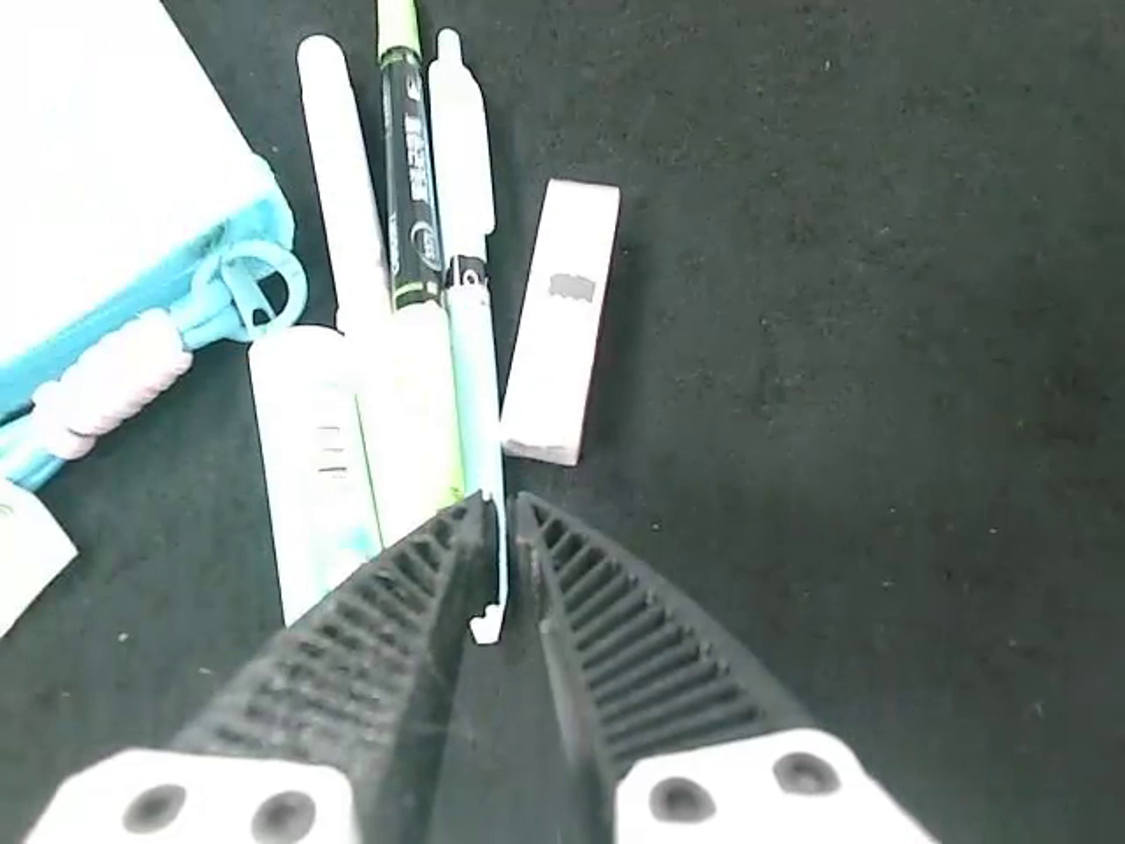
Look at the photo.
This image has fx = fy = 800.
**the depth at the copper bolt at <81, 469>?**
This photo doesn't show any copper bolt.

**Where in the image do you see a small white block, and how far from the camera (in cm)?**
<563, 317>, 16.9 centimetres

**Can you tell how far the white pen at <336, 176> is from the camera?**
Approx. 17.7 centimetres.

